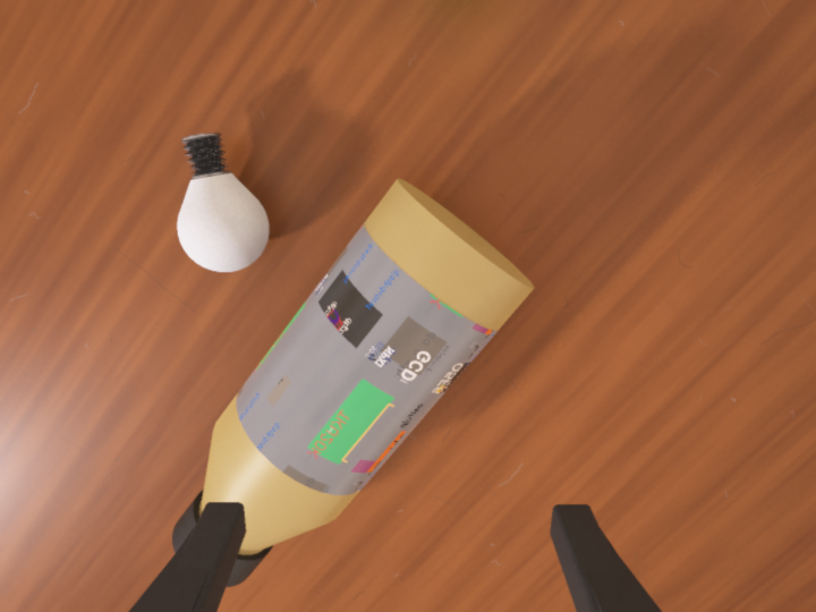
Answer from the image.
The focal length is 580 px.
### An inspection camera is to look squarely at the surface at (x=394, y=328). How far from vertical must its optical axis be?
about 5 degrees

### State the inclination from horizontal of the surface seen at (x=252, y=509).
about 22 degrees

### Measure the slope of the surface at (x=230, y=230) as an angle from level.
about 29 degrees

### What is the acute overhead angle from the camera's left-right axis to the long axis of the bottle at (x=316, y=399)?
about 53 degrees

